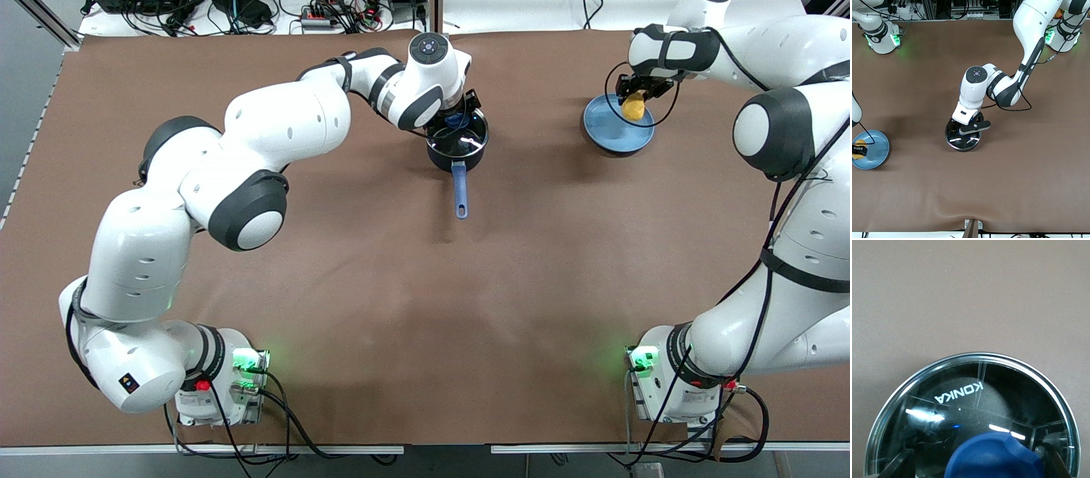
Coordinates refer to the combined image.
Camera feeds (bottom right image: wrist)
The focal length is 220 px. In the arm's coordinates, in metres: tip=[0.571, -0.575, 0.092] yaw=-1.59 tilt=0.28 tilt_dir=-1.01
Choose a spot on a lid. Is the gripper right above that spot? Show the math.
Lid: pixel (981, 400)
Going straight down, the gripper lands at: (980, 463)
Gap right in the image ≈ 0.010 m
Gap up in the image ≈ 0.045 m
Image right, in the arm's axes = (cos(yaw), sin(yaw)) = (cos(-1.59), sin(-1.59)) = (-0.019, -1.000)
Image up, in the arm's axes = (-sin(yaw), cos(yaw)) = (1.000, -0.019)
Move = gap right · image right + gap up · image up = 0.010 · (-0.019, -1.000) + 0.045 · (1.000, -0.019) = (0.045, -0.011) m
Goal = tip + move = (0.571, -0.575) + (0.045, -0.011) = (0.616, -0.586) m
Length of the move = √(0.045² + (-0.011)²) = 0.046 m
Lined up (within 0.02 m)? 0.046 ≥ 0.02, so no
